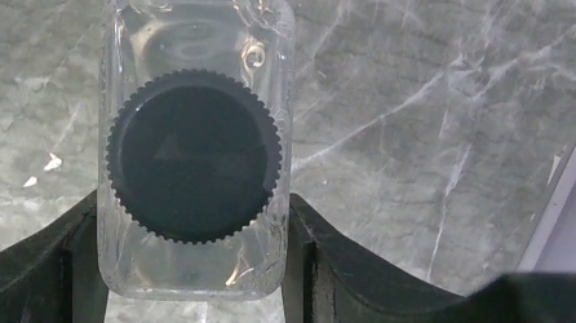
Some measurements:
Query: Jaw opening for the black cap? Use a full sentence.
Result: The estimated width of the black cap is 3.8 cm.
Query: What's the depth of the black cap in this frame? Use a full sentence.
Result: The range from the camera to the black cap is 11.3 cm.
